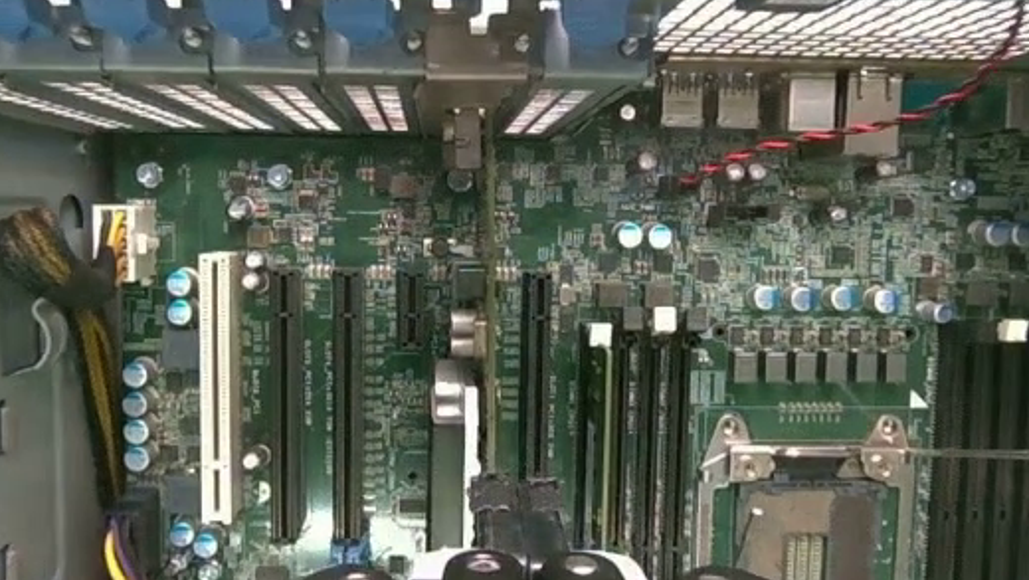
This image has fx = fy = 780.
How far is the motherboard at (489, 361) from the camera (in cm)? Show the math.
Actual span ≈ 27.3 cm
Opposite edges: (125, 361), (936, 361)
Span in pixels = 936 - 125 = 811 px
Distance = focal length × actual span / span in pixels = 780 × 27.3 / 811 = 26.3 cm
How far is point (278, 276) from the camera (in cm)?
24.8
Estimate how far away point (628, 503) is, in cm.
26.2
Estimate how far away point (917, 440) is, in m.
0.268
